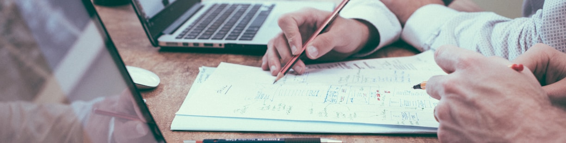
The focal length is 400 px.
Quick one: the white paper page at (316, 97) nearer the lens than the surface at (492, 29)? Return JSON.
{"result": true}
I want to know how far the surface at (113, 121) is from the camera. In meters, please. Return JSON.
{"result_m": 0.311}
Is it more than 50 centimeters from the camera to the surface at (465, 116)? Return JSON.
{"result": false}
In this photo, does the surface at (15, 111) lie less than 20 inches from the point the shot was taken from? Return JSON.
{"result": true}
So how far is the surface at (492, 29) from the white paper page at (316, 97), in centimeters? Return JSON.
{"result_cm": 24.7}
